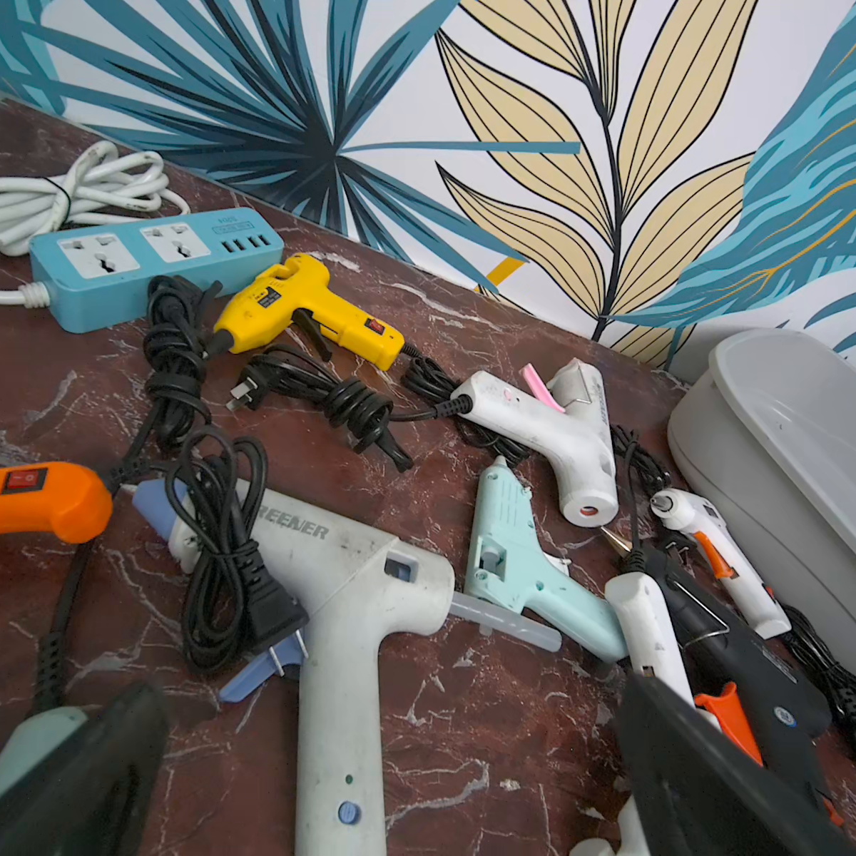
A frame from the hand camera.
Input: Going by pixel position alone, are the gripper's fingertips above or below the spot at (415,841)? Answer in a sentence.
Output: The gripper's fingertips appear above the spot at (415,841) in the image.
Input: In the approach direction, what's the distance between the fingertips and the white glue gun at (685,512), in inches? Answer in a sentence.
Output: The approach-axis offset between the TCP and the white glue gun at (685,512) is 9.4 in.
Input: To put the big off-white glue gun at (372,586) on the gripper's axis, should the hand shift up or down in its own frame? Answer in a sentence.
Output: In gripper coordinates, pointing straight at the big off-white glue gun at (372,586) requires the gripper to move down.
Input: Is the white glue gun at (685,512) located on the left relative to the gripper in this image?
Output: no
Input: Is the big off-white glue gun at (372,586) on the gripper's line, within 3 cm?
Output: no
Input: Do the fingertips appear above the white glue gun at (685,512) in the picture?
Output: No.
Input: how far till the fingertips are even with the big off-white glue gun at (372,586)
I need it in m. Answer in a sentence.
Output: In the pointing direction, the distance still to close between the jaws and the big off-white glue gun at (372,586) is 0.112 m.
